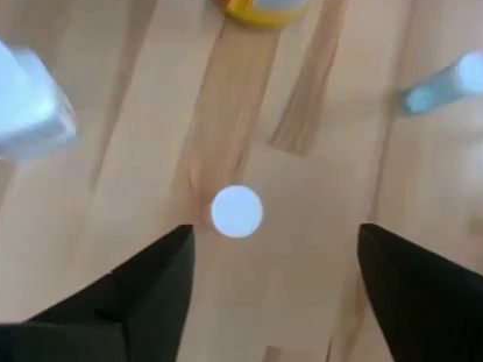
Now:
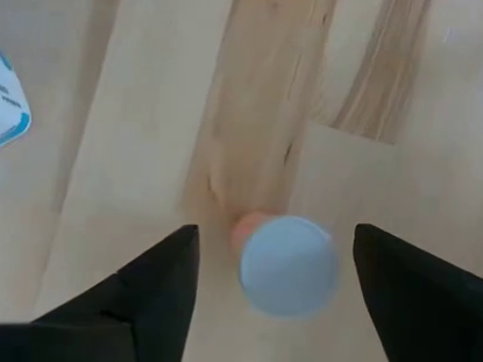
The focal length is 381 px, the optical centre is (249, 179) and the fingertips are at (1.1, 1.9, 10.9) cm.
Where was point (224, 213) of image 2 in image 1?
[198, 196]
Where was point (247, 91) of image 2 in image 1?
[214, 119]
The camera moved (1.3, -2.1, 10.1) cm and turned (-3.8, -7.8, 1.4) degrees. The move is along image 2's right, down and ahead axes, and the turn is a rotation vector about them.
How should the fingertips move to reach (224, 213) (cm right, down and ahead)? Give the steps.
Same point in image 1: (198, 196)
Lens distortion: small
With the camera's turn undone = (198, 196) rotated by (3.8, 7.8, -1.4) degrees = (250, 171)
Disparity in y = 171 - 213 = -42 px
Pixels from centre = 171 - 179 = -8 px
Depth = (focal length · move down - pixels from centre · move ahead) / disparity = (381 · (-2.1) - (-8) · 10.1) / (-42) = (-800.1 - (-80.8)) / (-42) = -719.3 / (-42) = 17.1 cm
Right of the camera = (x - centre x) · depth / focal length = (224 - 249) · 17.1 / 381 = -1.1 cm
Down from the camera = (y - centre y) · depth / focal length = (213 - 179) · 17.1 / 381 = 1.5 cm
Offset = (right, down, depth) - fingertips = (-1.1, 1.5, 17.1) - (1.1, 1.9, 10.9) = (-2.2, -0.4, 6.2) cm
Would the fingertips close on that exact spot? no
